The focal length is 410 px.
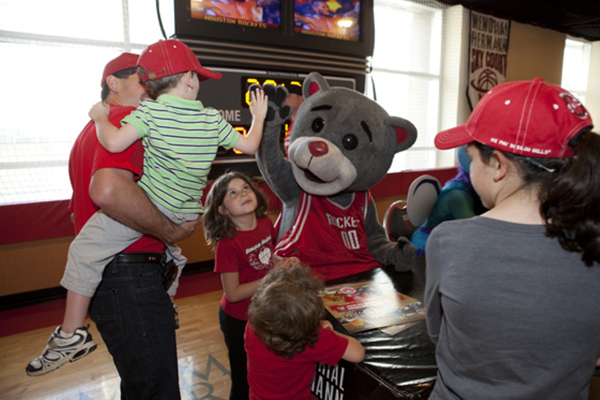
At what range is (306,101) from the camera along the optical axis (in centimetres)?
202

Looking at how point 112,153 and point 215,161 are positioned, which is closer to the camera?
point 112,153

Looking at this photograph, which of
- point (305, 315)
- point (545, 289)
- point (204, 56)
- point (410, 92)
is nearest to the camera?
point (545, 289)

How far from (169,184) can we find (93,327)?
2.05 metres

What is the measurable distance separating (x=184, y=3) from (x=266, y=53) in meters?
0.77

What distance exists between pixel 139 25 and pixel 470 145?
11.6ft

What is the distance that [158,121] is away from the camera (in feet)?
3.73

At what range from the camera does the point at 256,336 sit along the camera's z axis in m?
1.16

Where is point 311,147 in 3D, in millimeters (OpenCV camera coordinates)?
(49, -225, 1760)

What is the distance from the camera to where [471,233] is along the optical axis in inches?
28.6

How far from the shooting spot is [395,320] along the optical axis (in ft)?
4.42

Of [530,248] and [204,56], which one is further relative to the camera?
[204,56]

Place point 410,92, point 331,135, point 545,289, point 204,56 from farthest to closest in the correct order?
1. point 410,92
2. point 204,56
3. point 331,135
4. point 545,289

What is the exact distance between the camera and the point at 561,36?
6797 mm

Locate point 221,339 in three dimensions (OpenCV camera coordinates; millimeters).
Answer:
(-495, 882, 2570)

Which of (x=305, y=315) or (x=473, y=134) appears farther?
(x=305, y=315)

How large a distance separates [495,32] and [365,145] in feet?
16.8

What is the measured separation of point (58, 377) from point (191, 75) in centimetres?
187

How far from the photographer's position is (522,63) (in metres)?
6.35

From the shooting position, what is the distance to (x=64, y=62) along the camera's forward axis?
3193mm

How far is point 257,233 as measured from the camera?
5.46 feet

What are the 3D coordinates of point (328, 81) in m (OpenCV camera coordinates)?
(0.28, -1.13, 3.86)

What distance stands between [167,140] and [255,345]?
0.63m
